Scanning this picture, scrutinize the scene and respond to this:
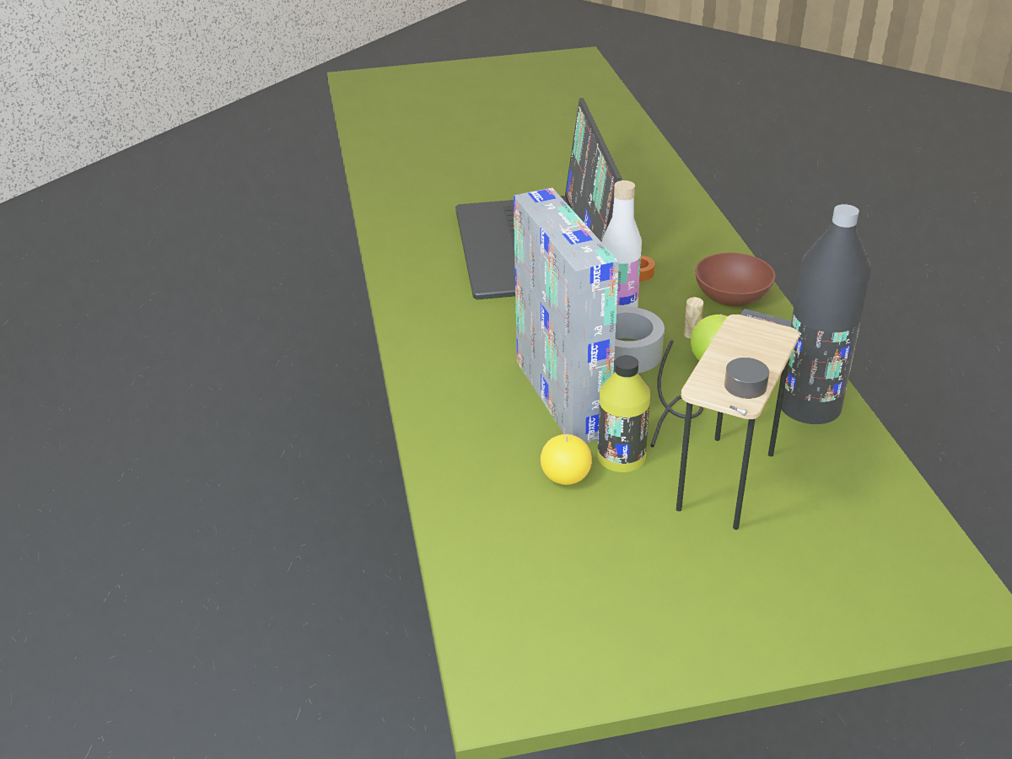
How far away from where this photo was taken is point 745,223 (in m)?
3.51

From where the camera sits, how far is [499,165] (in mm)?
2169

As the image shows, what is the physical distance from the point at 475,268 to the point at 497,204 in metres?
0.23

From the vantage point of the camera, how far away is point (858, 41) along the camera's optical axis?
15.012 ft

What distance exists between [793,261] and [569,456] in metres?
2.15

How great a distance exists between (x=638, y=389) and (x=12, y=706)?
1.46m

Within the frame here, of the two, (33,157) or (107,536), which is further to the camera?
(33,157)

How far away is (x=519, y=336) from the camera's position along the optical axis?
5.221 feet

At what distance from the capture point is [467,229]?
1940 mm

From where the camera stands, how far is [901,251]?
3.35 meters

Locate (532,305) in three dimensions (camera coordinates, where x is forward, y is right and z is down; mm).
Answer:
(1500, 37, -102)

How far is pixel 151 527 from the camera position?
2.46 meters

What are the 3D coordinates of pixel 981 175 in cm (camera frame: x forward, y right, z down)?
(374.0, 164.3, -70.4)

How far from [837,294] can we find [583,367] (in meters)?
0.34

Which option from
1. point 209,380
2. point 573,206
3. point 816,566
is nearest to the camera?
point 816,566

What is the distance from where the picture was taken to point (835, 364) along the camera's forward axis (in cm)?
144.5

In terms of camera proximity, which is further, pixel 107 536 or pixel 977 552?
pixel 107 536

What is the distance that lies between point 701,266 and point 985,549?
3.534ft

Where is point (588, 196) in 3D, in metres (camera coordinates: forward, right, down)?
(1.856, 0.141, -0.315)

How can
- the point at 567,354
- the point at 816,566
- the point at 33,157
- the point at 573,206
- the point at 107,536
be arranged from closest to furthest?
1. the point at 816,566
2. the point at 567,354
3. the point at 573,206
4. the point at 107,536
5. the point at 33,157

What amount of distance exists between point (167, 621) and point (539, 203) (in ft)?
4.31

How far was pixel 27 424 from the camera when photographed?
2767mm
